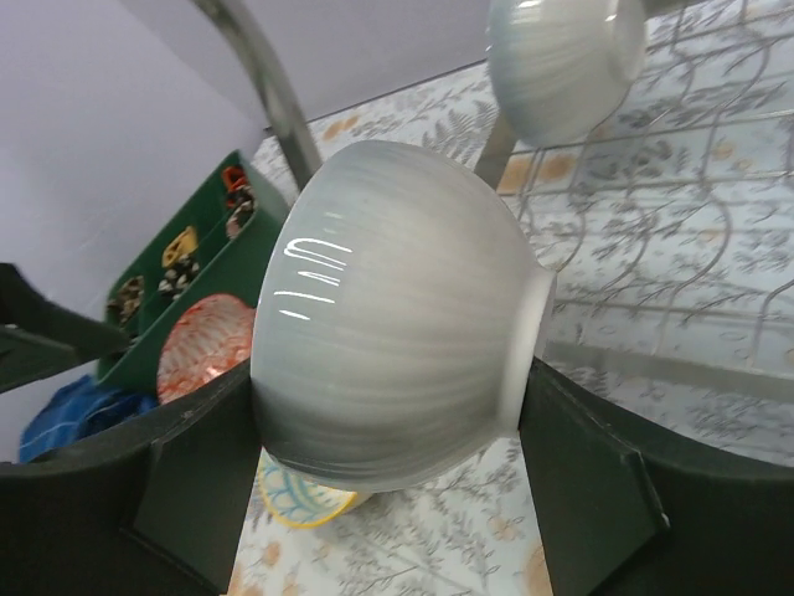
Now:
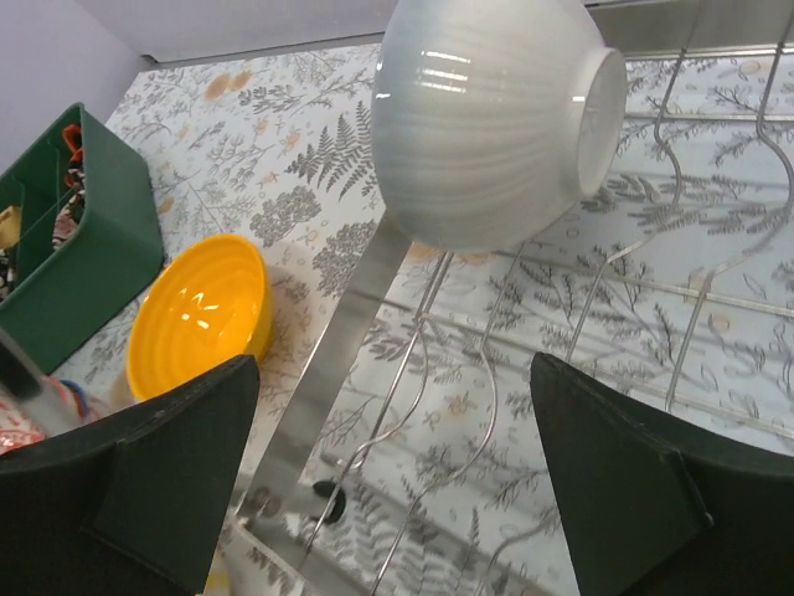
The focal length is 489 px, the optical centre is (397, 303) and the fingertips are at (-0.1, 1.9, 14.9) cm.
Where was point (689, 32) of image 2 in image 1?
out of view
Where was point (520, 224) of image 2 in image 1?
[585, 101]
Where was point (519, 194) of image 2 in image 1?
[582, 76]
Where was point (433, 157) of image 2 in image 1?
[526, 57]
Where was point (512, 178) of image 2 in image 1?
[577, 65]
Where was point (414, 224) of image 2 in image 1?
[517, 113]
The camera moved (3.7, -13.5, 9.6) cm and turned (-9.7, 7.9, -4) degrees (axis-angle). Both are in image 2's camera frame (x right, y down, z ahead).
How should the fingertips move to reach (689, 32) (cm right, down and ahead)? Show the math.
Match in image 1: out of view, so can't triangulate
Depth by eye ≈ 21.9 cm
Right of the camera ≈ 13.3 cm
Down from the camera ≈ -12.3 cm
Offset = (right, down, depth) - fingertips = (13.3, -12.3, 21.9) - (-0.1, 1.9, 14.9) = (13.4, -14.2, 7.0) cm
Between the fingers? no
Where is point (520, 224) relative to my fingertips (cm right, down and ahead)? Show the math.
Match in image 1: (585, 101)
Lens distortion: small
Without the rotation = (585, 101) rotated by (9.7, -7.9, 4) degrees = (540, 21)
Parallax in y = 21 - 224 = -203 px
Pixels from centre = 21 - 303 = -282 px
Depth = (focal length × move down - pixels from centre × move ahead) / parallax = (489 × (-13.5) - (-282) × 9.6) / (-203) = (-6601.5 - (-2707.2)) / (-203) = -3894.3 / (-203) = 19.2 cm
Right of the camera = (x - centre x) × depth / focal length = (520 - 397) × 19.2 / 489 = 4.8 cm
Down from the camera = (y - centre y) × depth / focal length = (224 - 303) × 19.2 / 489 = -3.1 cm
Offset = (right, down, depth) - fingertips = (4.8, -3.1, 19.2) - (-0.1, 1.9, 14.9) = (4.9, -5.0, 4.3) cm
Between the fingers? no
